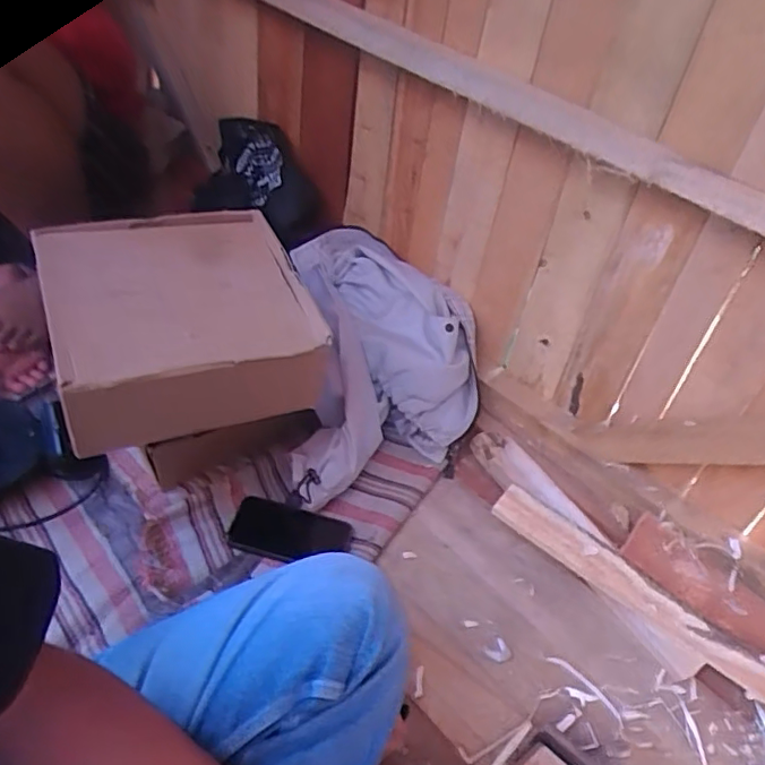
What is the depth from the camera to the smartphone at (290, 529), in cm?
81.7
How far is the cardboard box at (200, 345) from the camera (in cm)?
71.8
